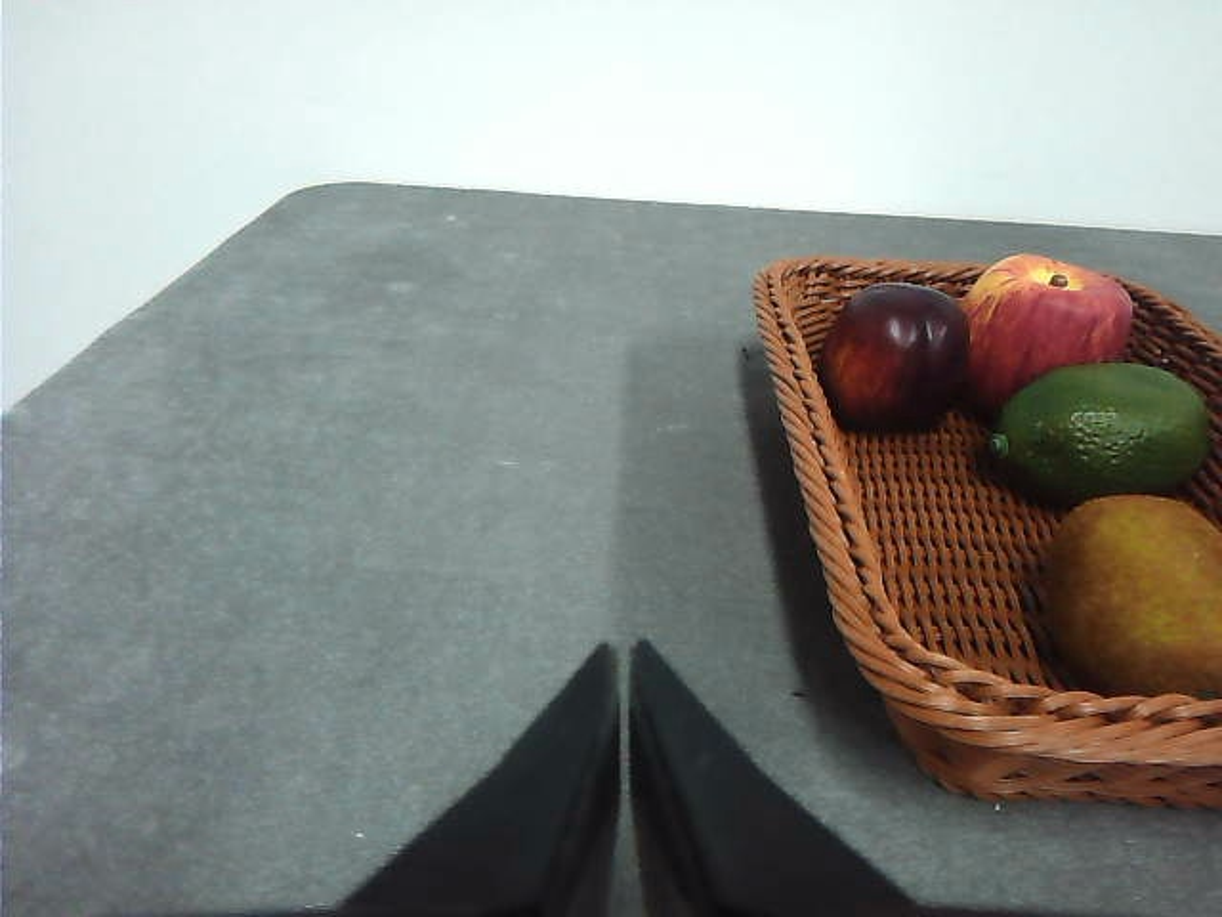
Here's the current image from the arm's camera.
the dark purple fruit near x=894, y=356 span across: 60mm
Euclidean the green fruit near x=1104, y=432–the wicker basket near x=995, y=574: 67mm
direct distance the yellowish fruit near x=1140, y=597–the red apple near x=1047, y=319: 153mm
